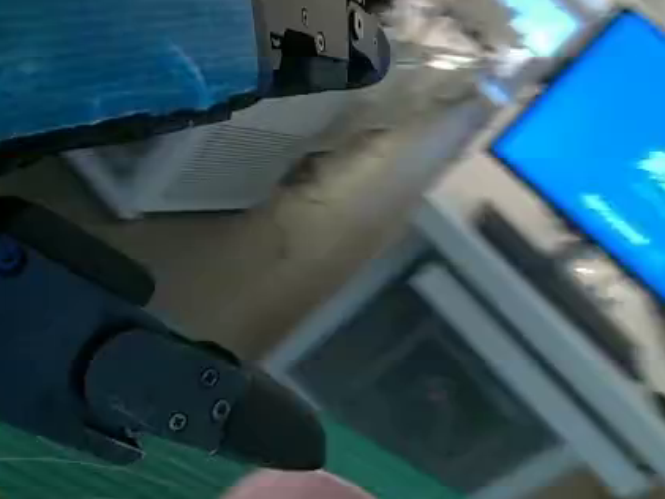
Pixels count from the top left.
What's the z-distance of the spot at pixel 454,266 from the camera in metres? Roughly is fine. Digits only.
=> 1.1
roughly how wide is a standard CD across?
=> about 12 cm
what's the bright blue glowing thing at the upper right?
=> It looks like a screen, probably a TV or monitor.
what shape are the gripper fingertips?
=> They're rounded at the ends, like blunt tips.
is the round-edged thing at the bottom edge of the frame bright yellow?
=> no, it's pink
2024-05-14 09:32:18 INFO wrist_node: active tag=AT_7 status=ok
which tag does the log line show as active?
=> The active tag is AT_7.
